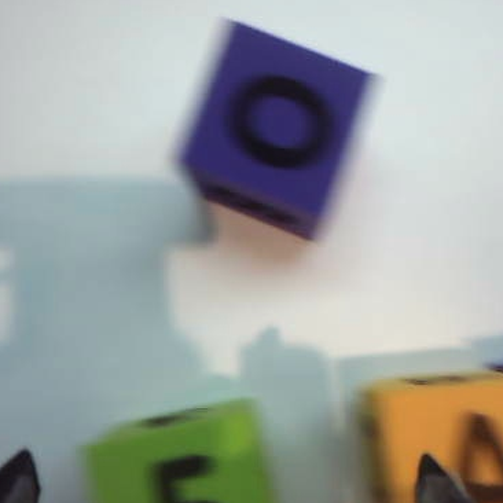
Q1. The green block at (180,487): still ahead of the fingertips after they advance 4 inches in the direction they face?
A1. no

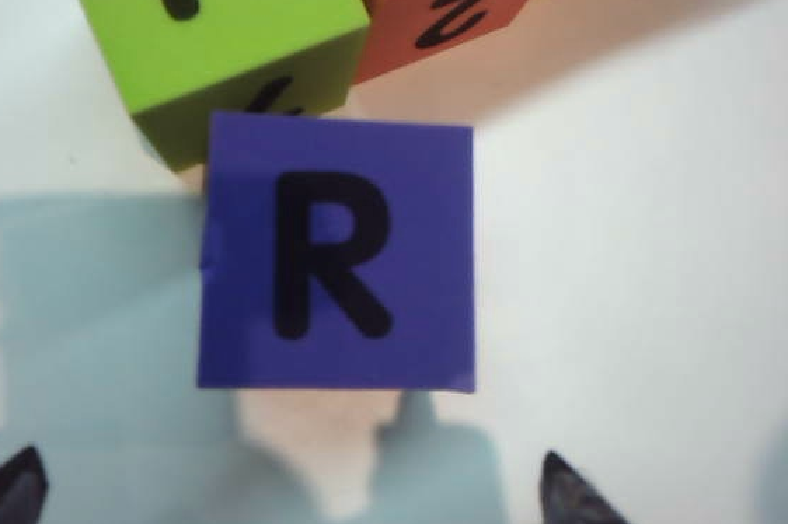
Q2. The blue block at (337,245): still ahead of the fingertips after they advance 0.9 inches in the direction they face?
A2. yes

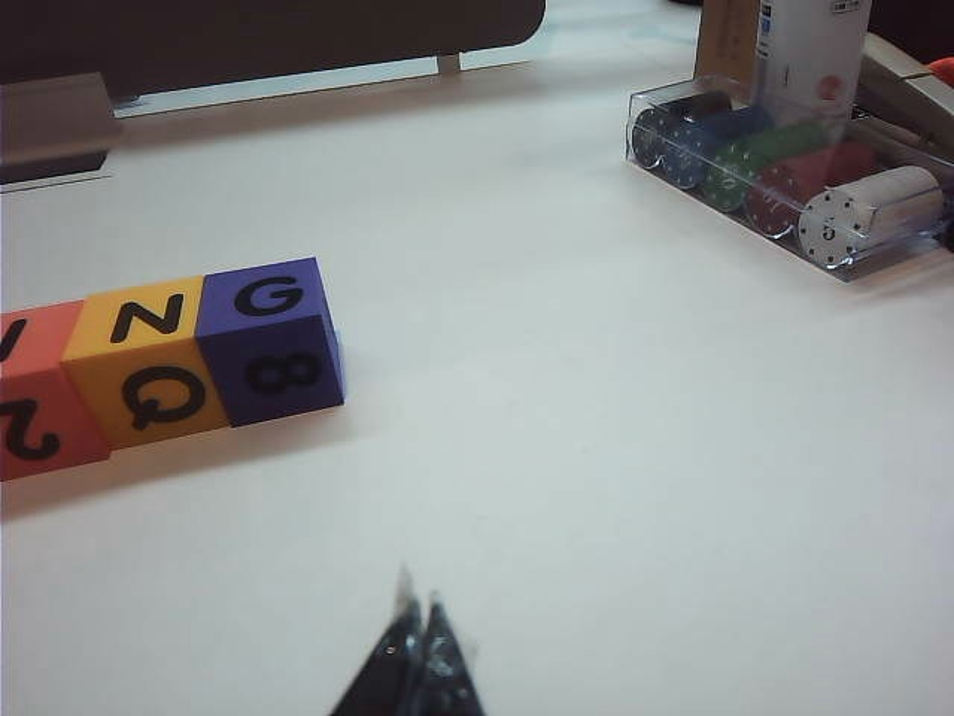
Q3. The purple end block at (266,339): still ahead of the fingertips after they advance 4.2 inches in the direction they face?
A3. yes

